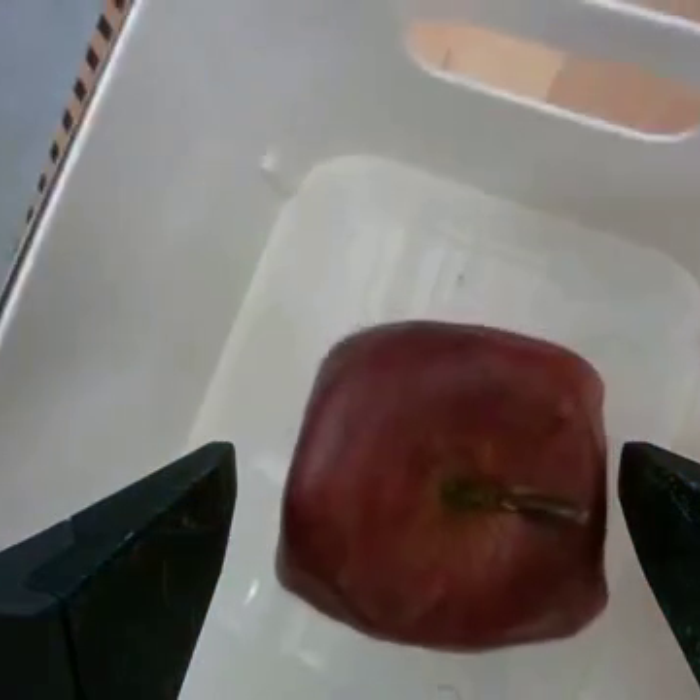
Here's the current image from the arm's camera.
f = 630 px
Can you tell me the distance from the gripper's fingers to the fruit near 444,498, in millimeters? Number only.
14
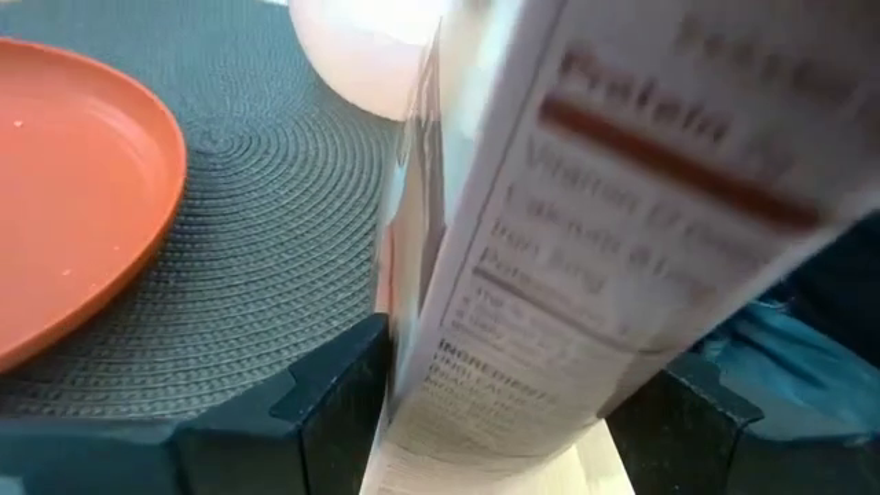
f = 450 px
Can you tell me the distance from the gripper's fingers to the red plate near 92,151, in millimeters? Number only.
227
